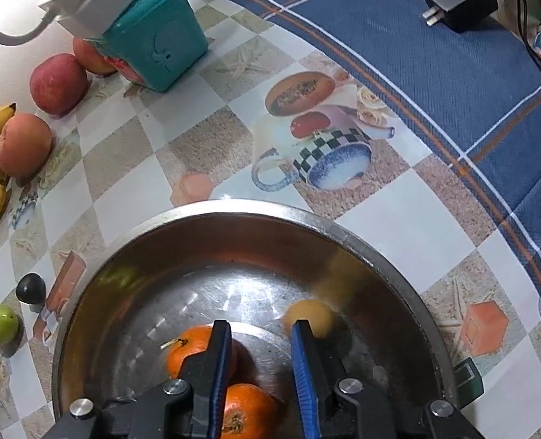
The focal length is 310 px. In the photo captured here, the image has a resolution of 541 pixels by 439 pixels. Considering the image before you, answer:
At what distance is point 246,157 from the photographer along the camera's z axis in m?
0.200

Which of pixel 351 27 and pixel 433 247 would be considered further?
pixel 351 27

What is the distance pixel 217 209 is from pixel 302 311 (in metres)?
0.071

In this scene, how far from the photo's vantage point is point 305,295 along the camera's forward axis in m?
0.160

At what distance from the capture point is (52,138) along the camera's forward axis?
0.285m

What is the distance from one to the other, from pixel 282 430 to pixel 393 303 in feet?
0.305

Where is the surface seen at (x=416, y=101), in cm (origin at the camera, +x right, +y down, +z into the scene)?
(10.4, -8.7, 18.9)

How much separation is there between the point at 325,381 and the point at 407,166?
144 millimetres

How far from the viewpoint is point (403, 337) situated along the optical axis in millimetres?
123

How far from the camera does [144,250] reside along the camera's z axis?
167 mm

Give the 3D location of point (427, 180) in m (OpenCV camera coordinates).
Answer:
(0.095, -0.025, 0.168)

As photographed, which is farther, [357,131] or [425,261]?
[357,131]

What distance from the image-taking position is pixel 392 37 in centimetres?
21.6

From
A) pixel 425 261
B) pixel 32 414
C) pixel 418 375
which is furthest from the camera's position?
pixel 32 414

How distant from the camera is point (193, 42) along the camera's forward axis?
23.7cm

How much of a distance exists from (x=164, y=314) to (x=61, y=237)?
135 mm

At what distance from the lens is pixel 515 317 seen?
4.97 inches

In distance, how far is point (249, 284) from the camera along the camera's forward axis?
6.70 inches

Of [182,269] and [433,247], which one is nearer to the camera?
[433,247]

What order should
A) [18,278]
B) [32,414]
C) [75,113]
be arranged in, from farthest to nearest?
[75,113]
[18,278]
[32,414]

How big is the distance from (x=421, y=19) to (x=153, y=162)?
10.97 inches

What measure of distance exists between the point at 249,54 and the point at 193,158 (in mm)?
112

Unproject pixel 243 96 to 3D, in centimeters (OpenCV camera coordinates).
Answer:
(-2.0, -9.6, 22.3)
